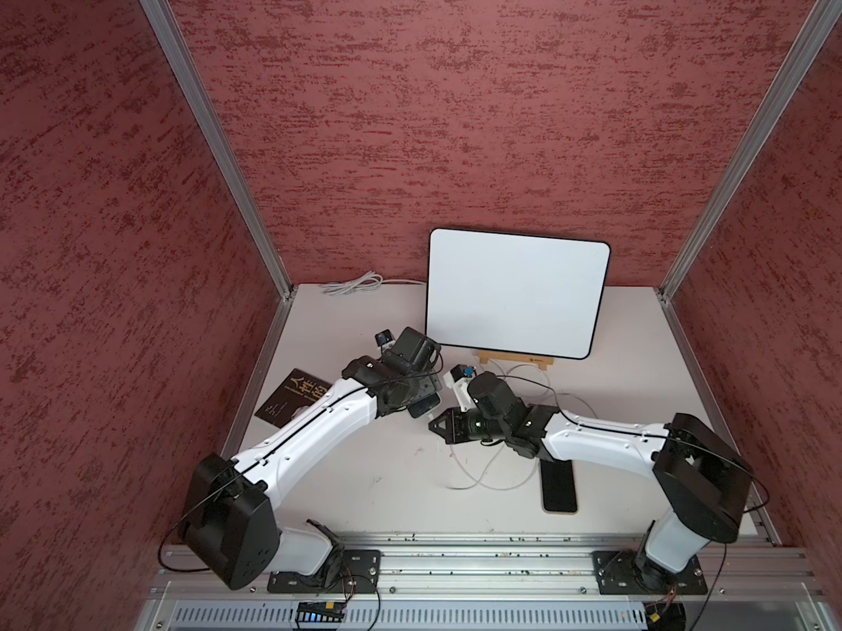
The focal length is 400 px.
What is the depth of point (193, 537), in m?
0.44
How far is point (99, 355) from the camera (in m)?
0.62
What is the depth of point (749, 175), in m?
0.94
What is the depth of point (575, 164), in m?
0.96
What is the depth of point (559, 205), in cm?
104.8
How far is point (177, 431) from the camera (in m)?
0.80
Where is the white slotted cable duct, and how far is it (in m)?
(188, 614), 0.710 m
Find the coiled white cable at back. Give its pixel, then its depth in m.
(332, 288), 1.193 m
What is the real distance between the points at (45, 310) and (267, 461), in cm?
40.1
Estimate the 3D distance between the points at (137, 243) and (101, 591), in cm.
56.4
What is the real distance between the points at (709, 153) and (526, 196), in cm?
43.3
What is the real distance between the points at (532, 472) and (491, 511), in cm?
12.4
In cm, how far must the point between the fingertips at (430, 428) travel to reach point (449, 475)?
13.3
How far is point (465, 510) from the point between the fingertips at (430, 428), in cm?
18.7
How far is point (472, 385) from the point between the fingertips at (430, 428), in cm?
19.1
